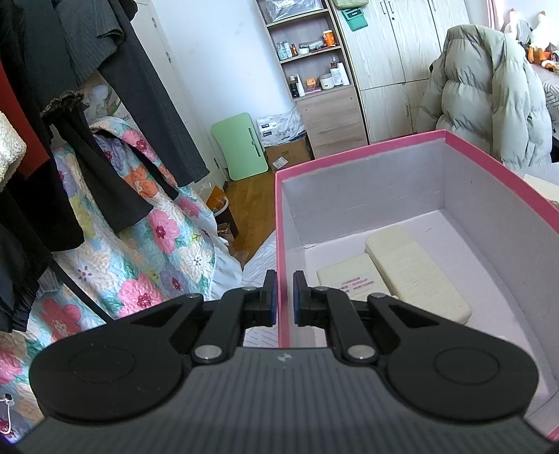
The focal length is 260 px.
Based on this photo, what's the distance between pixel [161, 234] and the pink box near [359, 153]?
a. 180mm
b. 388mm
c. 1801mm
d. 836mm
d. 836mm

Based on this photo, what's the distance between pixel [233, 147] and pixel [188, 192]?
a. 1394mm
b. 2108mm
a. 1394mm

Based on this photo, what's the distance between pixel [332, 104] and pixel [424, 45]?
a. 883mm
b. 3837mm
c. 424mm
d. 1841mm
a. 883mm

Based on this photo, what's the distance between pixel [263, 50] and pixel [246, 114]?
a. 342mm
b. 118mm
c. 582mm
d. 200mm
c. 582mm

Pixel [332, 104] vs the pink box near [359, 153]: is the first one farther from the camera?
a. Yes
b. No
a. Yes

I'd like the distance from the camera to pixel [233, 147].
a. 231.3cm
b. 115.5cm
a. 231.3cm

